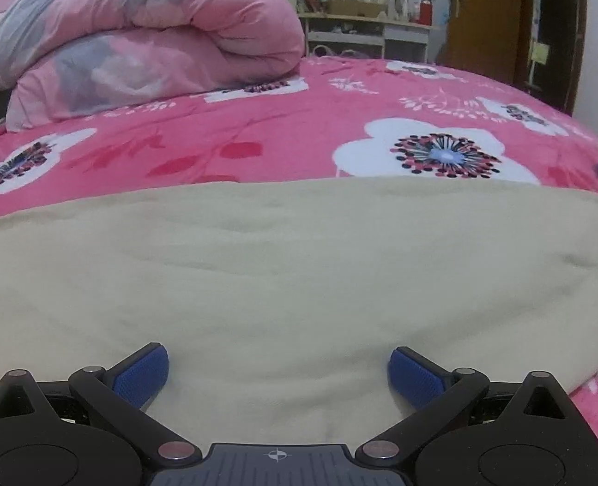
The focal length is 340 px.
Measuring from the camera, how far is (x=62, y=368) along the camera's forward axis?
0.405ft

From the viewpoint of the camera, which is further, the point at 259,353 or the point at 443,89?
the point at 443,89

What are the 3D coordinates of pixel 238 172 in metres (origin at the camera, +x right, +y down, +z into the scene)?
(-0.057, -0.067, 0.322)

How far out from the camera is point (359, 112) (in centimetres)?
47.8

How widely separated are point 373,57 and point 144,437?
2.22 meters

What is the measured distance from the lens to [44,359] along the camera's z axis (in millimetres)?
126

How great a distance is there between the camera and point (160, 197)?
25.6 cm

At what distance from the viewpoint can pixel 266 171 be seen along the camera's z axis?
323 mm

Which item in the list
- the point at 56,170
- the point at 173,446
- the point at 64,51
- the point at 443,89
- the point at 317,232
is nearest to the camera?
the point at 173,446

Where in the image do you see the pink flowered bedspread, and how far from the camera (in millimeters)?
(287, 118), 453 millimeters

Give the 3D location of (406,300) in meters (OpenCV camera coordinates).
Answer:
(0.056, 0.029, 0.171)

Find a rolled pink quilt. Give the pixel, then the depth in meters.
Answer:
(148, 44), 0.536 meters

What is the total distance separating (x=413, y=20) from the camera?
1.74 metres

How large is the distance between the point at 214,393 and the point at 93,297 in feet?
0.31

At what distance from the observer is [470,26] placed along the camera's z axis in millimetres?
1715

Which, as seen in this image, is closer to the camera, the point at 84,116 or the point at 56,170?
the point at 56,170

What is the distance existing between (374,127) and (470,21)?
2088mm

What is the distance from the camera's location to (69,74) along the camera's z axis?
523 mm

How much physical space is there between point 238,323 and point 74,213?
187 millimetres
